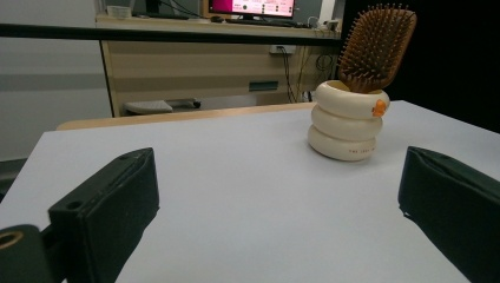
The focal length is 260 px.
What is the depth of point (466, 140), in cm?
48.3
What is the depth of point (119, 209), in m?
0.067
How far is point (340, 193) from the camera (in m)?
0.303
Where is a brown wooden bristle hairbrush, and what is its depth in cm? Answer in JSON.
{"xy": [381, 32], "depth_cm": 35.9}
